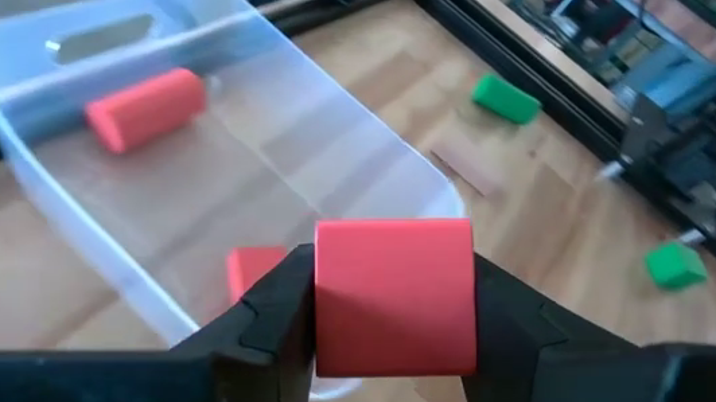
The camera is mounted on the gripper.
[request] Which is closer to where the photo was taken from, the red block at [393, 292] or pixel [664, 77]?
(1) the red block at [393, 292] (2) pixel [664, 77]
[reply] 1
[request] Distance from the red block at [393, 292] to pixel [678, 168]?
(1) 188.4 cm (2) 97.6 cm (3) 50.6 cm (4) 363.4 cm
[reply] 3
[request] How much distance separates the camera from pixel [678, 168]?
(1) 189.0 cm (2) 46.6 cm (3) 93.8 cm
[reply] 2
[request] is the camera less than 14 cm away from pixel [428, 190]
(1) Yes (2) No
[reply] 2
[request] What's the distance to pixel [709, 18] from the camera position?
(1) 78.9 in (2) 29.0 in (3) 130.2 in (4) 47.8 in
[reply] 4
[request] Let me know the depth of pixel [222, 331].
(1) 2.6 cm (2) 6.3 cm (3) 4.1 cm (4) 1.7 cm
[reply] 2
